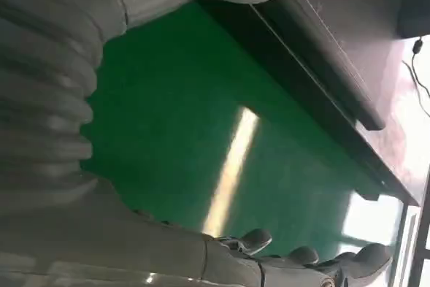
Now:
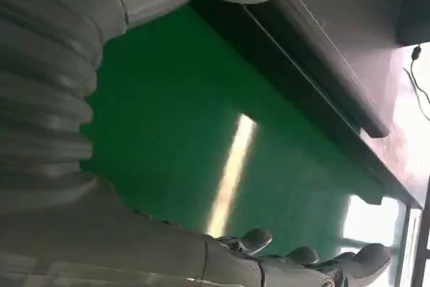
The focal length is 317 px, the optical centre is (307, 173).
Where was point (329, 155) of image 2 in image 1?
[326, 147]
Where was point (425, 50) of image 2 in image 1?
[428, 44]
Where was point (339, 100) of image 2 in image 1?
[335, 91]
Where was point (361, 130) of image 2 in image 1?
[358, 123]
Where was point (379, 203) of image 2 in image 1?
[376, 199]
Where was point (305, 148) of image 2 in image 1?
[301, 139]
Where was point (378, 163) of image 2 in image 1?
[375, 158]
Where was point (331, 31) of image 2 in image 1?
[328, 19]
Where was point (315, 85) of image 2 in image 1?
[311, 74]
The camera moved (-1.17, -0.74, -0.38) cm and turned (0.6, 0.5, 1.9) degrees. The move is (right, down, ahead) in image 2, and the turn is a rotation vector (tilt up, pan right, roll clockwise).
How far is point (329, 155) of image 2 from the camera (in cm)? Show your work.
Match in image 1: (326, 147)
Lens distortion: small
Corrected for the turn = (326, 147) rotated by (-0.6, -0.5, -1.9) degrees = (322, 150)
Parallax in x = 322 − 329 = -7 px, too small to triangulate
Depth by eye ≈ 52.9 cm
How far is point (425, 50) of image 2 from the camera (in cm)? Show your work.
Match in image 1: (428, 44)
Lens distortion: small
Corrected for the turn = (428, 44) rotated by (-0.6, -0.5, -1.9) degrees = (420, 44)
Parallax in y = 44 − 50 = -6 px, too small to triangulate
Depth by eye ≈ 69.7 cm
